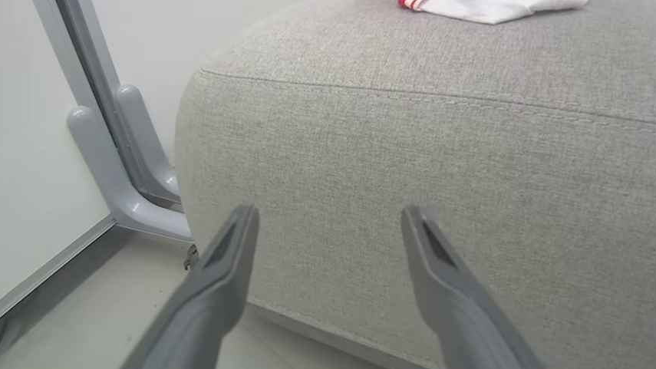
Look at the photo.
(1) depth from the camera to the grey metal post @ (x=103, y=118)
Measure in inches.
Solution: Estimated at 22.3 in.
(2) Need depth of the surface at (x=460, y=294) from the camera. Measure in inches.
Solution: The camera is 3.0 in from the surface at (x=460, y=294).
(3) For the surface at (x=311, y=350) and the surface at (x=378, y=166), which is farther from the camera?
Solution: The farther one is the surface at (x=311, y=350).
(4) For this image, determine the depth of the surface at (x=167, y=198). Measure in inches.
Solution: It's about 25.5 in away.
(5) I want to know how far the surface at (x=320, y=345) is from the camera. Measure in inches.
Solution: I'd say 18.5 in.
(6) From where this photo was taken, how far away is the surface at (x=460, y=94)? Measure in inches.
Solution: 8.6 in.
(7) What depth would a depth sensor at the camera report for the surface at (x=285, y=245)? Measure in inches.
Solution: About 12.1 in.
